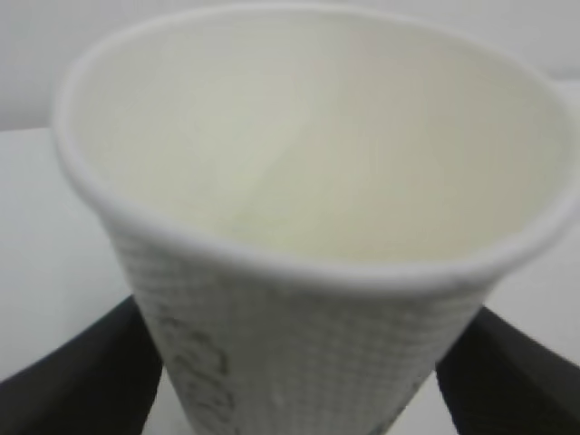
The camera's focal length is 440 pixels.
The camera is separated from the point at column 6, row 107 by 25.3 centimetres.
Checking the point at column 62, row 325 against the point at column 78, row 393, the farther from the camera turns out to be the point at column 62, row 325.
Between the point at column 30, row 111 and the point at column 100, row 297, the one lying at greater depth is the point at column 30, row 111.
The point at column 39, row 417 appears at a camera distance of 6.1 centimetres.
